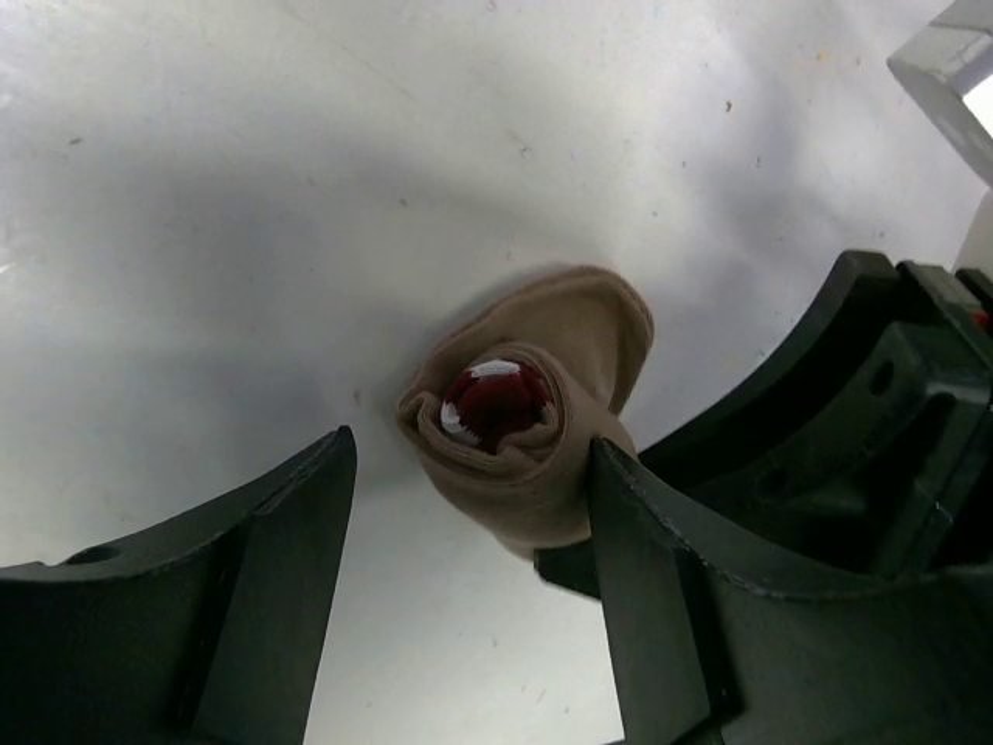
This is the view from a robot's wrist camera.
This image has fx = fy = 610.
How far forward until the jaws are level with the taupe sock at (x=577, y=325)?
Looks like 4.1 cm.
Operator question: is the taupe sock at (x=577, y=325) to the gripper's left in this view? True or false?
False
